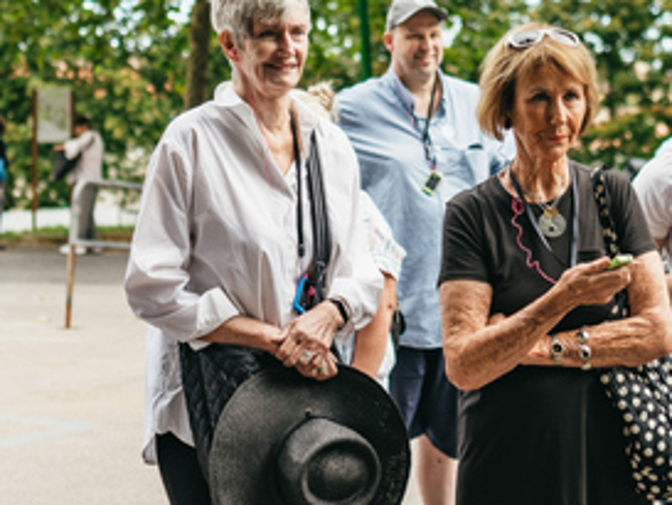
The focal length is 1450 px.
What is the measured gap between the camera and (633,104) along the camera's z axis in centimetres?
2464

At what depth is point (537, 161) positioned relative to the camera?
3373 millimetres

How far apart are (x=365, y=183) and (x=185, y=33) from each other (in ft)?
58.1

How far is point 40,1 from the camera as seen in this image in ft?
68.3

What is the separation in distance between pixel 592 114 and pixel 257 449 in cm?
115

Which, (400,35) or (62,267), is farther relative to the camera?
(62,267)

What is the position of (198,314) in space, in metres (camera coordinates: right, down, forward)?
(-0.32, 0.14, 3.40)

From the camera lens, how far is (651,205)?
175 inches

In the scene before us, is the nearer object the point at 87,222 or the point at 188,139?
the point at 188,139

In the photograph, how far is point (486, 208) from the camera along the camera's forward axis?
3.33 m

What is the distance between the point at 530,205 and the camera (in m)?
3.36

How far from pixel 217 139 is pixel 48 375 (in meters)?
7.65

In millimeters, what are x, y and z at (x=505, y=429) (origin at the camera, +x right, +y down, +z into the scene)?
(373, 387, 3178)

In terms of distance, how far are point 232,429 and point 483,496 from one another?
580 mm

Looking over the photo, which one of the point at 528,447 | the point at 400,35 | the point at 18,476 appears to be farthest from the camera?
the point at 18,476

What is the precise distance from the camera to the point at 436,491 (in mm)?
5802

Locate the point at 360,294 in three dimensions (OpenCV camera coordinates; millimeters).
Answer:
(63, 103, 3631)

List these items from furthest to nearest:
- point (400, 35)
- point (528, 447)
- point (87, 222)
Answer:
point (87, 222), point (400, 35), point (528, 447)

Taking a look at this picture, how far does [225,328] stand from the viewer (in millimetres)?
3407

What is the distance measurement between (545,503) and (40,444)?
18.9 ft

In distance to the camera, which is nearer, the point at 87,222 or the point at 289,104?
the point at 289,104

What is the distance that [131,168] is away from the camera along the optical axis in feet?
96.8

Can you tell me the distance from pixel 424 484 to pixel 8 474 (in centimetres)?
283
